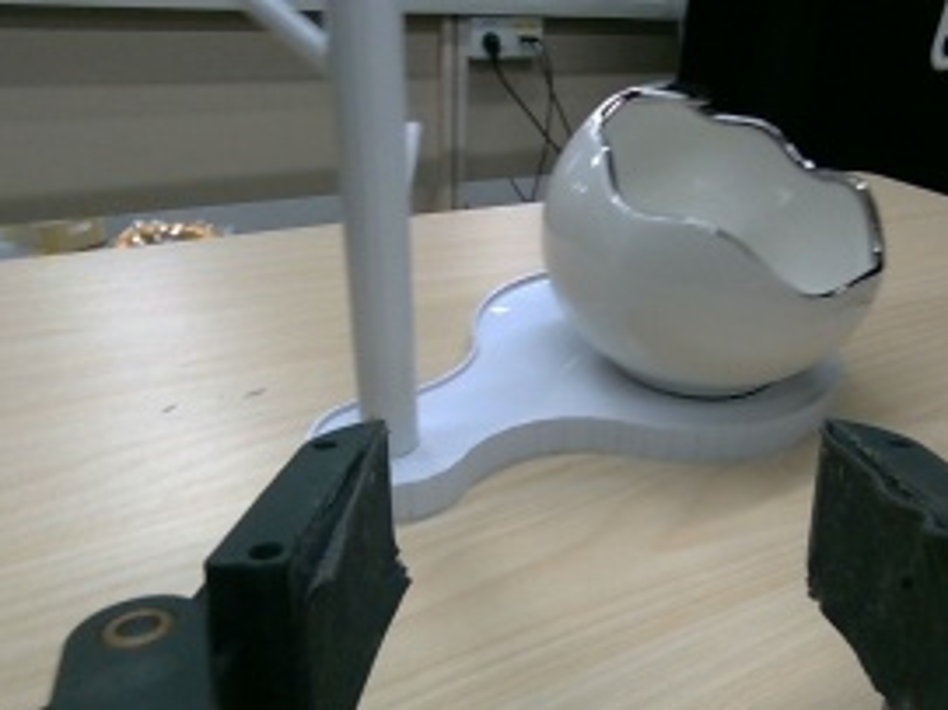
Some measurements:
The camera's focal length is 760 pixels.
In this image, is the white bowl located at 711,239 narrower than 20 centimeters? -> Yes
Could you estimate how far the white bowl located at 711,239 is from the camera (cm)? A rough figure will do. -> 24 centimeters
